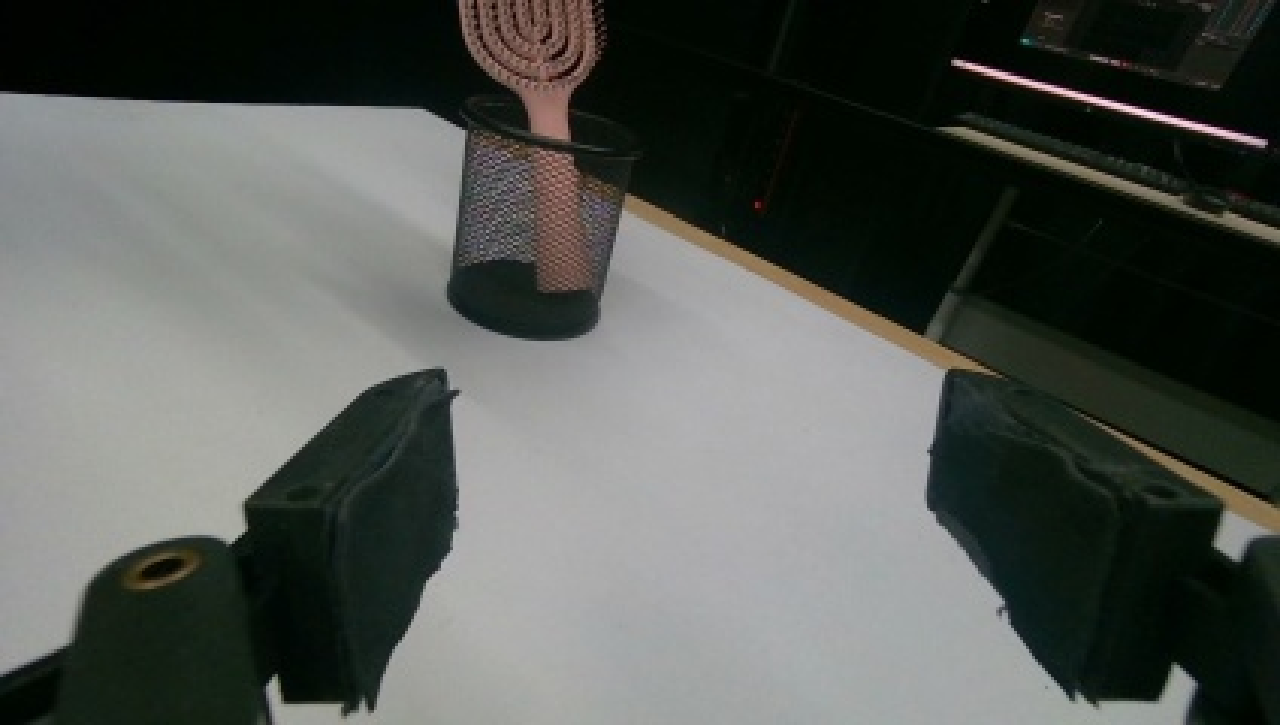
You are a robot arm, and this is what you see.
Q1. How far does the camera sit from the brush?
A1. 33.6 cm

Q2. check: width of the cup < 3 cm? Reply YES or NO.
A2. NO

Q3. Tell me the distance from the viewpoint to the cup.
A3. 30.3 cm

